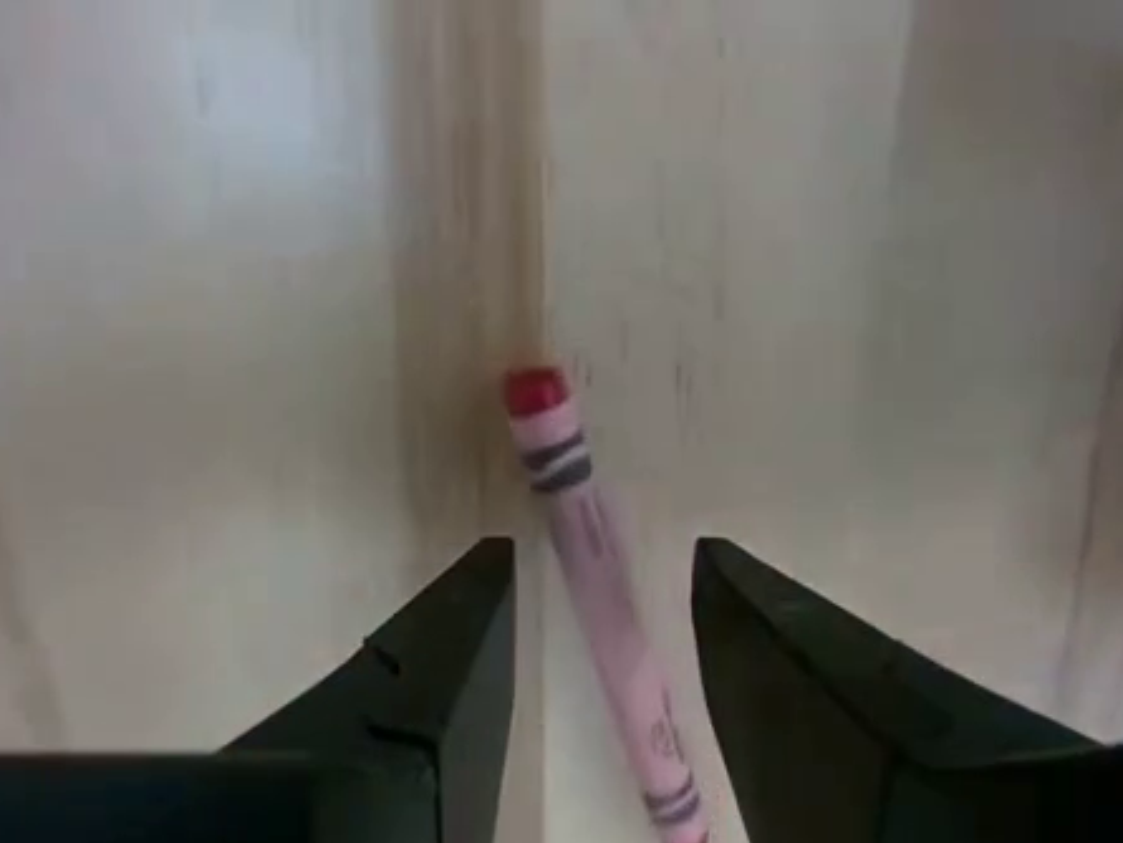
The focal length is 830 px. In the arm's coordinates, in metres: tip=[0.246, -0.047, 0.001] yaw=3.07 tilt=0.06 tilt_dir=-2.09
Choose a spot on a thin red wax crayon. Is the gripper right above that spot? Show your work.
Thin red wax crayon: pixel (604, 617)
Going straight down, the gripper lands at: (617, 556)
Error right in the picture ≈ -0.001 m
Error up in the picture ≈ -0.010 m
Picture right, in the arm's axes = (cos(yaw), sin(yaw)) = (cos(3.07), sin(3.07)) = (-0.997, 0.072)
Picture up, in the arm's axes = (-sin(yaw), cos(yaw)) = (-0.072, -0.997)
Move = error right · picture right + error up · picture up = -0.001 · (-0.997, 0.072) + (-0.010) · (-0.072, -0.997) = (0.002, 0.010) m
Target = tip + move = (0.246, -0.047) + (0.002, 0.010) = (0.248, -0.037) m
Distance to move = √(0.002² + 0.010²) = 0.010 m
Lined up (within 0.02 m)? 0.010 < 0.02, so yes
